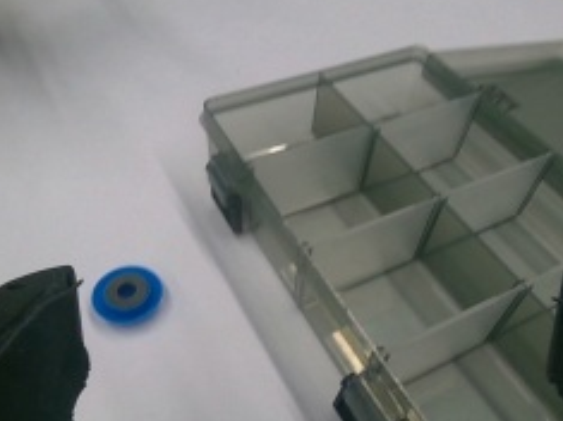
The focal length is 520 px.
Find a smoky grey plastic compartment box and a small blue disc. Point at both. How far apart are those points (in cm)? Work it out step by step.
Smoky grey plastic compartment box: at (425, 242), depth: about 23.0 cm
Small blue disc: at (128, 288), depth: about 22.0 cm
Offset across the image: about 13.0 cm
Depth offset = 23.0 - 22.0 = 1.0 cm
Distance = sqrt(offset across the image^2 + depth offset^2) = sqrt(13.0^2 + 1.0^2) = 13.0 cm
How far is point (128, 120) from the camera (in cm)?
29.9
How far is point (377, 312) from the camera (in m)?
0.22
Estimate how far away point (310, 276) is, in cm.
19.4
